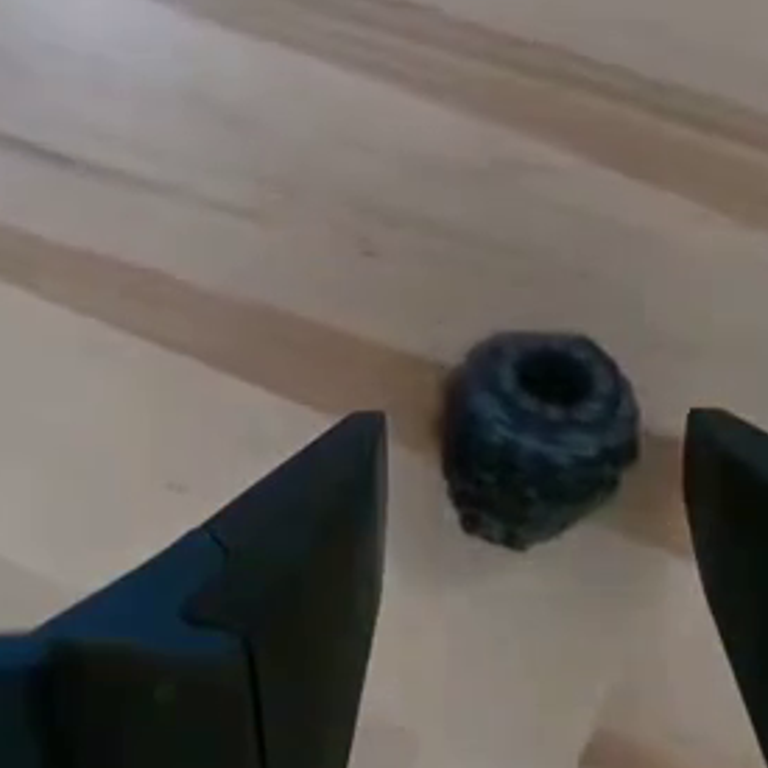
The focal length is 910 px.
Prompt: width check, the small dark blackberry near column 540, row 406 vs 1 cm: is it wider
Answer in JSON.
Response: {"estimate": true}

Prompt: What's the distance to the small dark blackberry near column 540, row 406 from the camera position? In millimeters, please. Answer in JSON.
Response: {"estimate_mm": 104}

